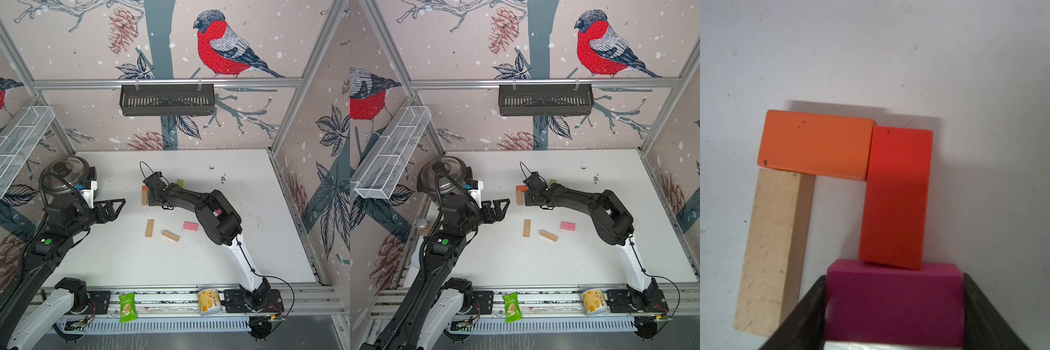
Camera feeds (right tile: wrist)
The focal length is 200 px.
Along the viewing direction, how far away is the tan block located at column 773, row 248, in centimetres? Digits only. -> 9.9
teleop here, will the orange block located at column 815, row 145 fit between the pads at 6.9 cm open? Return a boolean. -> true
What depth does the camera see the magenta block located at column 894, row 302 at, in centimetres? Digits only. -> 8.1
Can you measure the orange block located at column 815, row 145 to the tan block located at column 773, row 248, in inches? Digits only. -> 2.1
